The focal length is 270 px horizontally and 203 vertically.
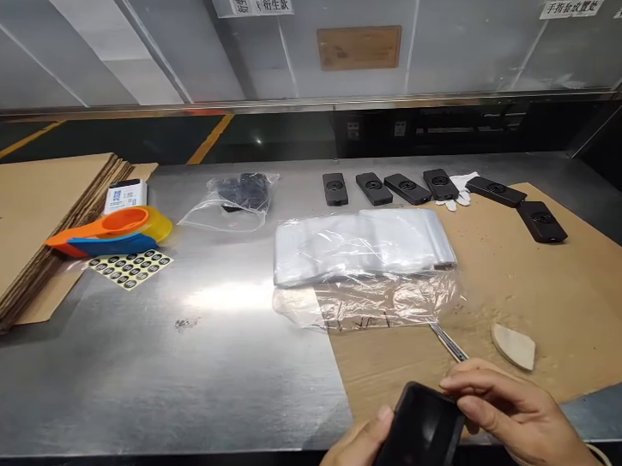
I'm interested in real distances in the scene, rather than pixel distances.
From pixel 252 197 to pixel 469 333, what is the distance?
0.48m

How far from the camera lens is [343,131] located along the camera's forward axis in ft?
2.91

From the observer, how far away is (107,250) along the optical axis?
577mm

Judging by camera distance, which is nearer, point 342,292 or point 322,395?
point 322,395

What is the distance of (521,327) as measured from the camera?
0.35 m

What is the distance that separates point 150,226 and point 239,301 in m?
0.27

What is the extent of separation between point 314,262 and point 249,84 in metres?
0.48

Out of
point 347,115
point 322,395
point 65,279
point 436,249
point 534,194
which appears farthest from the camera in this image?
point 347,115

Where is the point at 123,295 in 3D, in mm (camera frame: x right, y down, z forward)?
(-308, 138, 517)

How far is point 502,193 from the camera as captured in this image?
0.51m

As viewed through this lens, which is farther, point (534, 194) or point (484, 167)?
point (484, 167)

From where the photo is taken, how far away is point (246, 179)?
2.017ft

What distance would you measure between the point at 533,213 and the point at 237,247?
57.2 centimetres

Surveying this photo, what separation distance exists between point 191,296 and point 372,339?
11.96 inches

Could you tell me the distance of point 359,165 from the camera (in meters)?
0.65

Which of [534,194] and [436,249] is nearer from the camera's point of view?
[436,249]

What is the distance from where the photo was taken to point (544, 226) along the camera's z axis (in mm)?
441

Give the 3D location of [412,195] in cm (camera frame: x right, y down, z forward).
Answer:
(21.8, -10.7, 55.0)

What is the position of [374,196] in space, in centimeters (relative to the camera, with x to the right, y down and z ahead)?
(13.8, -10.5, 56.2)

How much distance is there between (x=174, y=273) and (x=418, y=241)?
17.18 inches

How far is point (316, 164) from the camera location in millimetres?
683

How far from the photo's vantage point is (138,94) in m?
0.58

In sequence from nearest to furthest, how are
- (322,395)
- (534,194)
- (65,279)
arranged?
1. (322,395)
2. (534,194)
3. (65,279)
